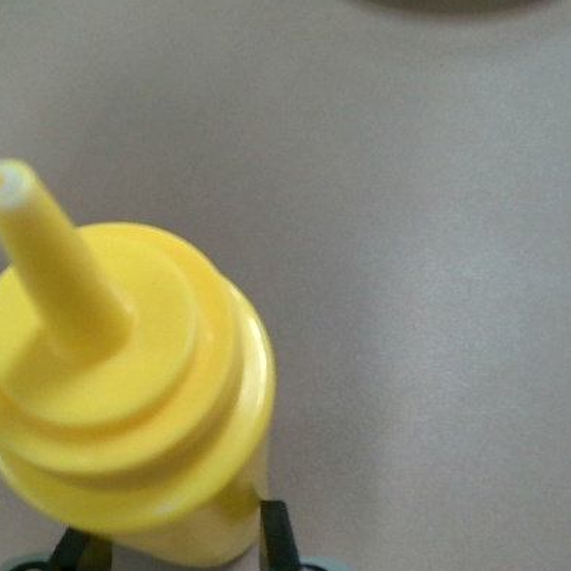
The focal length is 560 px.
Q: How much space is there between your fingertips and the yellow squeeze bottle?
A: I estimate 9.3 cm.
